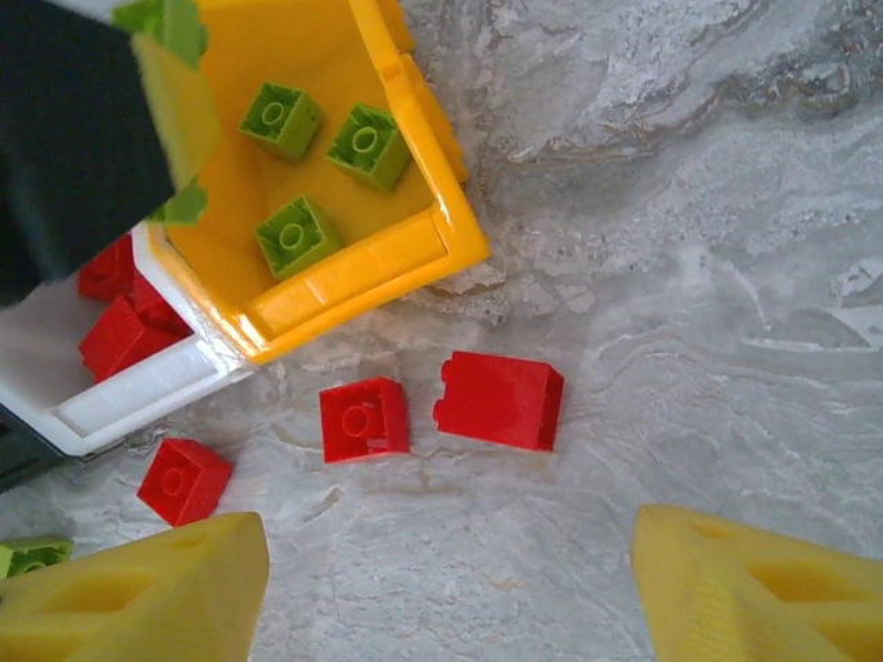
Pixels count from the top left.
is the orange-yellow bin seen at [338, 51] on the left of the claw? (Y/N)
Y

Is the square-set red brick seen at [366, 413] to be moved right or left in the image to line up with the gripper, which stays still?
right

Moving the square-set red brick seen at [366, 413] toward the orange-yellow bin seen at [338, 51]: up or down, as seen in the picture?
up

